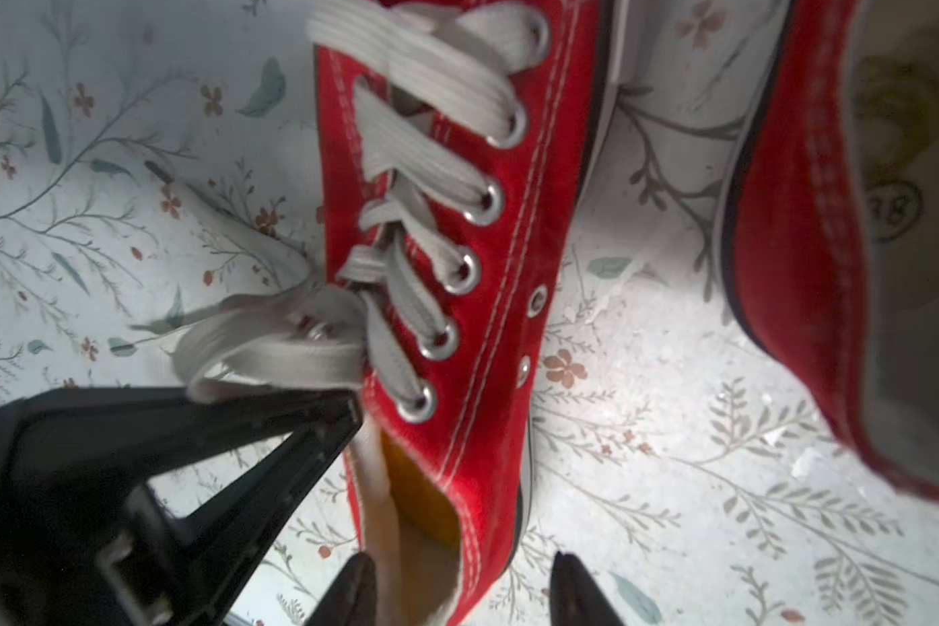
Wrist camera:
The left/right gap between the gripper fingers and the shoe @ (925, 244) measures 110 mm to the right.
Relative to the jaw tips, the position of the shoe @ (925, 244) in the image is higher.
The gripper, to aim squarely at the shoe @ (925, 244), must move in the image up.
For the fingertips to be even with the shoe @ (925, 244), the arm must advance 44 mm.
